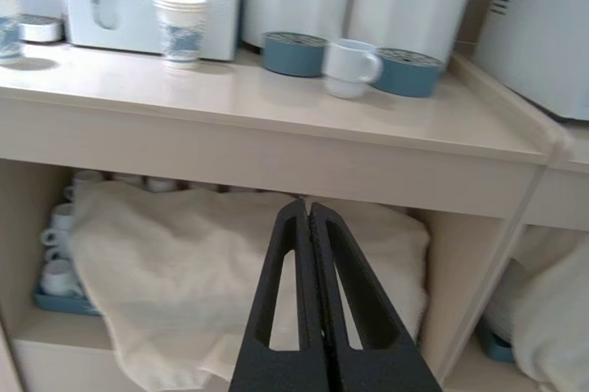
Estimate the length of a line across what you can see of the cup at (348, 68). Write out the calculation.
True size ≈ 8.7 cm
Edges: (323, 64), (380, 75)
Size in the image = √((380 - 323)² + (75 - 64)²) = 58 px
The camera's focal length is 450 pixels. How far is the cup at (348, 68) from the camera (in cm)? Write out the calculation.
Depth = focal length × true size / size in the image = 450 × 8.7 / 58 = 67.5 cm
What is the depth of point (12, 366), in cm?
86.2
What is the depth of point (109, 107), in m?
0.571
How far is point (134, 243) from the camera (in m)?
0.857
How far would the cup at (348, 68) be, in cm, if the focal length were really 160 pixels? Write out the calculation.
Depth = focal length × true size / size in the image = 160 × 8.7 / 58 = 24.0 cm
